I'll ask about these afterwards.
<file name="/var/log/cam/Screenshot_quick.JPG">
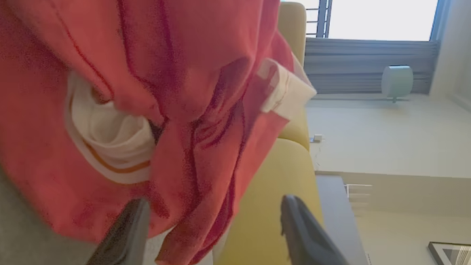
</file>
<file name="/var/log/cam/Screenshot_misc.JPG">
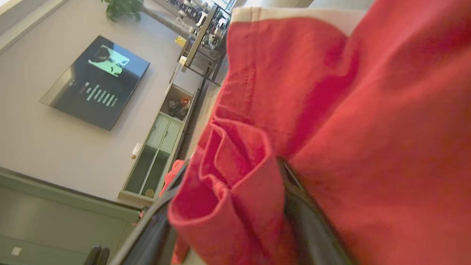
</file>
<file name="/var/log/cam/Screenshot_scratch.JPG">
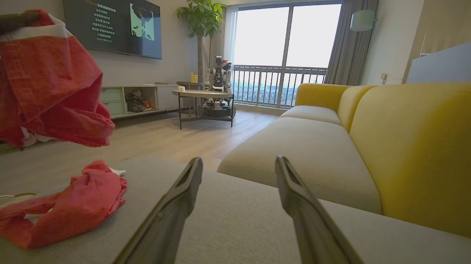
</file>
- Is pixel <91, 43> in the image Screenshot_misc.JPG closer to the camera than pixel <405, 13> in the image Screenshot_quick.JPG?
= yes
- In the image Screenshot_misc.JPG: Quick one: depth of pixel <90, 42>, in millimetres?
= 2594
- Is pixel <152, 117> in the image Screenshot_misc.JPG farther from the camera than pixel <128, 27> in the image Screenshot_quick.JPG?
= yes
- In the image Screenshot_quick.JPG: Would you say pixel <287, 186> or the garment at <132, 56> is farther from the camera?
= pixel <287, 186>
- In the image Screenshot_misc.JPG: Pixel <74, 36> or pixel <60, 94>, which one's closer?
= pixel <60, 94>
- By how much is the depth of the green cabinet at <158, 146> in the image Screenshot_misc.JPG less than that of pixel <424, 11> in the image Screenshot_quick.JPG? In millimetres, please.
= 1638
